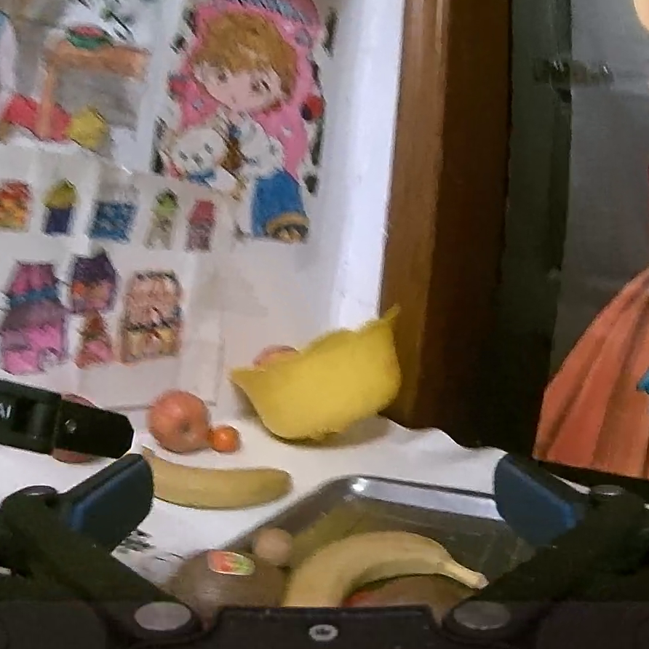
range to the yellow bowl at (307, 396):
57cm.
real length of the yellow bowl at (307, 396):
17cm.
